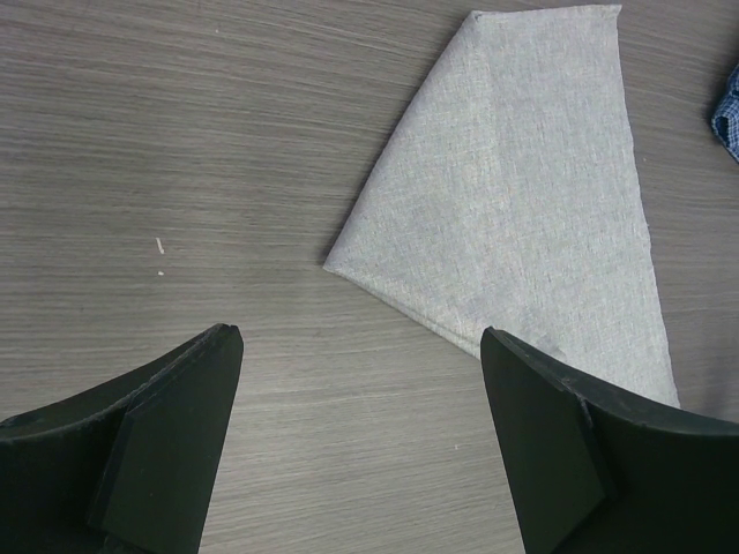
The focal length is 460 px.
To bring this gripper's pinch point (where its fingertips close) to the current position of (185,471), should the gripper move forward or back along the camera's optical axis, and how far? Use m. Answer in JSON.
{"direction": "back", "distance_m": 0.047}

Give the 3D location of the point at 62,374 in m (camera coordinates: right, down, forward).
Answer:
(-0.187, 0.058, 0.272)

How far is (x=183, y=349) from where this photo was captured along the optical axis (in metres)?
0.12

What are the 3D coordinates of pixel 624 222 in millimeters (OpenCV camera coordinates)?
(242, -55, 430)

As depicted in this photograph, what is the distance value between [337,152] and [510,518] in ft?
1.13

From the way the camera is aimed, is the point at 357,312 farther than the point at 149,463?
Yes

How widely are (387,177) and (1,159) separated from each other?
0.783ft

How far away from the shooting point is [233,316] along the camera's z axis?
0.31 meters

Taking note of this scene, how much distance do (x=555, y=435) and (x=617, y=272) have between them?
395mm

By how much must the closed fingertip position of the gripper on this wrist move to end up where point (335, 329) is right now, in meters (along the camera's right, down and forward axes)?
(-0.023, 0.018, 0.184)

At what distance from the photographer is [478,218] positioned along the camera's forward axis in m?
0.37

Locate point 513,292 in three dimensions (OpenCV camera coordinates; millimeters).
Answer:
(121, 11, 386)

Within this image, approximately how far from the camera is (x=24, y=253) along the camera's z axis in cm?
26.3

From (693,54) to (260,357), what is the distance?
0.52 meters

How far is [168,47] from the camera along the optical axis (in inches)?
11.27

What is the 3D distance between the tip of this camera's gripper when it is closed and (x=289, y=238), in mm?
184

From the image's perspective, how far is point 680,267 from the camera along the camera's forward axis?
464mm

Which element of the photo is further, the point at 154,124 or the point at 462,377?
the point at 462,377

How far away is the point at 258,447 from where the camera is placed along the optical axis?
1.038 ft

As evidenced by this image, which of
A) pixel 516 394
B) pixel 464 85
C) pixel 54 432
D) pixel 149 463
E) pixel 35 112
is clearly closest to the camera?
pixel 54 432

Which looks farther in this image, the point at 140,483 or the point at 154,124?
the point at 154,124

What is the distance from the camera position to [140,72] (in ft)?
0.92

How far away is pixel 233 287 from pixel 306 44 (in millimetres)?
178

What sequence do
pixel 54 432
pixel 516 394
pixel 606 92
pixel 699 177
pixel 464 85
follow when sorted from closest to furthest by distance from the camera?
1. pixel 54 432
2. pixel 516 394
3. pixel 464 85
4. pixel 606 92
5. pixel 699 177

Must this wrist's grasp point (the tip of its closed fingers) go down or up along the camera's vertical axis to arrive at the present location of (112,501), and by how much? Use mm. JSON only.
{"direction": "down", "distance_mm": 18}

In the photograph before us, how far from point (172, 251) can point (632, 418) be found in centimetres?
28.1

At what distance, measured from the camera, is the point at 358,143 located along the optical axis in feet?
1.10
